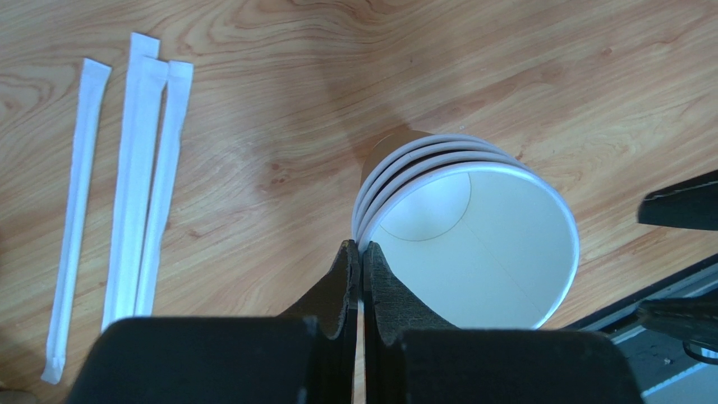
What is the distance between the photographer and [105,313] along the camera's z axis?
0.890 ft

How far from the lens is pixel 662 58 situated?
303 millimetres

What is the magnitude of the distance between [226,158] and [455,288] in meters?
0.177

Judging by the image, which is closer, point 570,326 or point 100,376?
point 100,376

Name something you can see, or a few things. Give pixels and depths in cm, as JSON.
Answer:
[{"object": "cups", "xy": [472, 244], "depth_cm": 19.6}]

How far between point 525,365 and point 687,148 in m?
0.432

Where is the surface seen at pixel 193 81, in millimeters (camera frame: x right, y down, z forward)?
(-110, -80, 235)

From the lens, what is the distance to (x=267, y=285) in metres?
0.295

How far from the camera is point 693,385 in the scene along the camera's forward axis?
470 mm

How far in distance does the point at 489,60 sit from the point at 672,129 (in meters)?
0.201

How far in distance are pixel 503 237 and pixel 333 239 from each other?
0.489ft

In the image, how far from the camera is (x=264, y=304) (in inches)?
11.84

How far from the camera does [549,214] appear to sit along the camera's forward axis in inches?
5.61

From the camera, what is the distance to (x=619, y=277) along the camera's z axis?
1.249ft

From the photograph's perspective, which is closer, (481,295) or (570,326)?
(481,295)

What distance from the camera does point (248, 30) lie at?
0.231 meters

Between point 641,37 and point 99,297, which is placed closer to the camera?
point 99,297

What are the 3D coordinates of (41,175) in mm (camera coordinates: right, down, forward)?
(-209, -20, 234)
